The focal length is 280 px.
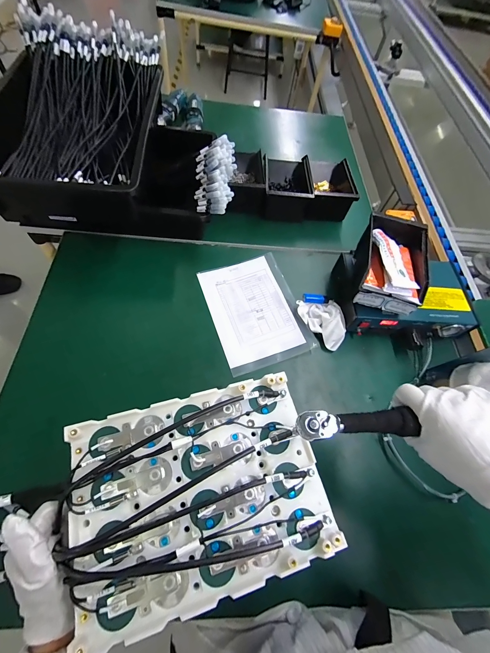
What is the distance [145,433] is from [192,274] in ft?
1.177

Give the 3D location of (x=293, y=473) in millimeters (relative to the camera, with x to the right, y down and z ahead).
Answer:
(49, 151, 285)

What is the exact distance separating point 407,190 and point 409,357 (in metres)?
0.470

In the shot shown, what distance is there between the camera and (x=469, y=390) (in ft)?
0.899

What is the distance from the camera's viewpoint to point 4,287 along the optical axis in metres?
1.470

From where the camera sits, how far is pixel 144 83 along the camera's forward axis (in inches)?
24.16

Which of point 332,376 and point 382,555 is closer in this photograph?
point 382,555

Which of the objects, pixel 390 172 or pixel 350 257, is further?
pixel 390 172

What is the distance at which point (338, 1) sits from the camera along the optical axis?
1359 mm

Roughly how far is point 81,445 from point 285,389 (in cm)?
22.4

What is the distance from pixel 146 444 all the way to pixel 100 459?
43 millimetres

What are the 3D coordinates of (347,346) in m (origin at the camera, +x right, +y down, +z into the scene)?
(0.196, 0.039, 0.531)

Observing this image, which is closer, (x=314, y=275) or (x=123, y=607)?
(x=123, y=607)

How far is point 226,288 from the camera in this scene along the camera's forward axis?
1.861 ft

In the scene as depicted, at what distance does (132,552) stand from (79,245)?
1.886 feet

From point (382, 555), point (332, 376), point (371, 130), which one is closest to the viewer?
point (382, 555)

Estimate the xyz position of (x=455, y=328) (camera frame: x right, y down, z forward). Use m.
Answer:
(0.384, 0.004, 0.506)

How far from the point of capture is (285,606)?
352 millimetres

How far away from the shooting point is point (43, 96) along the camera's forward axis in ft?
1.943

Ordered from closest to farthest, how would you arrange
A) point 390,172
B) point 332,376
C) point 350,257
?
point 332,376 → point 350,257 → point 390,172

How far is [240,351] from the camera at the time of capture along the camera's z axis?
0.512 metres

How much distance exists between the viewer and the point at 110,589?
0.234 metres

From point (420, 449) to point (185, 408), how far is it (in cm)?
24.3
